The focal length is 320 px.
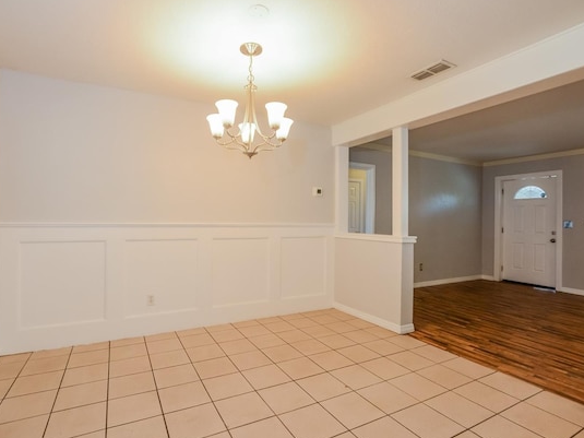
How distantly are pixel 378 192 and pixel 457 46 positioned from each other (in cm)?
310

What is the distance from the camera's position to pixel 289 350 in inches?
112

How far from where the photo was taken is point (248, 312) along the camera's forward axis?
364cm

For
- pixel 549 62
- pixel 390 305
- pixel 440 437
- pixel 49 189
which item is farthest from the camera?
pixel 390 305

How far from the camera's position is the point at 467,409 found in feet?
6.70

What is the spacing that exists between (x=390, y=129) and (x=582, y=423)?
8.92 ft

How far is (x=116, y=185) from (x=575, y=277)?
6.90 meters

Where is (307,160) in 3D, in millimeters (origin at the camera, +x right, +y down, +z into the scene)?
(180, -738, 4077)

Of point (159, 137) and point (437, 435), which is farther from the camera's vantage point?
point (159, 137)

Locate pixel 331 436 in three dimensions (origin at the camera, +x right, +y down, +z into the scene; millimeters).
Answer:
(205, 1159, 1724)

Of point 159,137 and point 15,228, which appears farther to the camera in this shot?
point 159,137

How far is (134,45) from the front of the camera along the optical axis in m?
2.25

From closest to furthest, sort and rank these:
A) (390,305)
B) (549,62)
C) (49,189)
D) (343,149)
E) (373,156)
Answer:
(549,62) < (49,189) < (390,305) < (343,149) < (373,156)

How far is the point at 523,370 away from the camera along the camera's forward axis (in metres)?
2.58

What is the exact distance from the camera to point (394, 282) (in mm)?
3415

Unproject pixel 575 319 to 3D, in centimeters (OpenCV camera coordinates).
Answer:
(335, 119, 402)

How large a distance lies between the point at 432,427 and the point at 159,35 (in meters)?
2.93

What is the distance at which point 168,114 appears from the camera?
10.5 ft

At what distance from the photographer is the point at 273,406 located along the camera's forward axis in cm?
197

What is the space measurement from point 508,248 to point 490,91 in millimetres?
4854

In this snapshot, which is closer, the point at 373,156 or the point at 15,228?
the point at 15,228

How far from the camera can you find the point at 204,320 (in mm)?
3372

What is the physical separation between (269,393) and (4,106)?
10.1 ft
